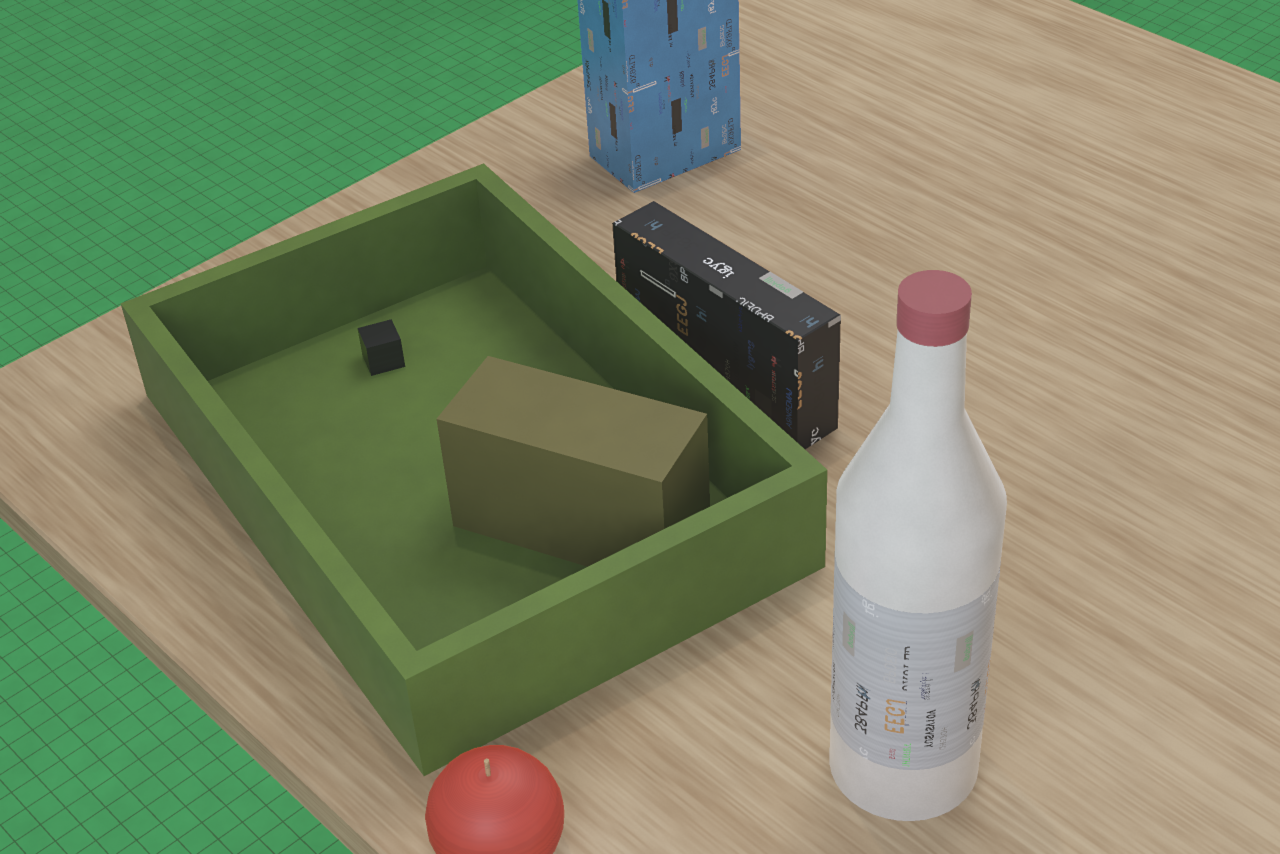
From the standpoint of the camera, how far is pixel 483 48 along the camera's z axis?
3.256m

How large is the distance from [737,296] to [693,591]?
19.9 cm

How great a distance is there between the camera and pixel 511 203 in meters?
1.245

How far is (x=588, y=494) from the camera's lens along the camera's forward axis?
105.1cm

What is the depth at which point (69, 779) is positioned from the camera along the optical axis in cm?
209.0

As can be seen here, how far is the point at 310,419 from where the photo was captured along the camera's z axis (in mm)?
1201

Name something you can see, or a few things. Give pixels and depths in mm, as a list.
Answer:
- cube [381, 347]: 1220 mm
- box [736, 318]: 1139 mm

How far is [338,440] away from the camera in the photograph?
46.64 inches

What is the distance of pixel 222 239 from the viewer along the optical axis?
2.861m

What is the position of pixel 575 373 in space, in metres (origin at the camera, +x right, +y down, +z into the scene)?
(-0.041, -0.034, 1.223)

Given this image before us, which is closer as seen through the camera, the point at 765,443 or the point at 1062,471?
the point at 765,443

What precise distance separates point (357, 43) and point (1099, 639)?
2497 millimetres

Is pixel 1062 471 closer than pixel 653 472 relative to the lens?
No

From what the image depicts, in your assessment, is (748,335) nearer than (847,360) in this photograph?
Yes

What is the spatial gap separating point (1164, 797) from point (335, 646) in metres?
0.444

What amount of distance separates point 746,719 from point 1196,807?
230 millimetres

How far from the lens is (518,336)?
4.118 feet

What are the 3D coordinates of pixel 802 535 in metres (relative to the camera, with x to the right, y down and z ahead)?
(0.090, 0.060, 1.056)
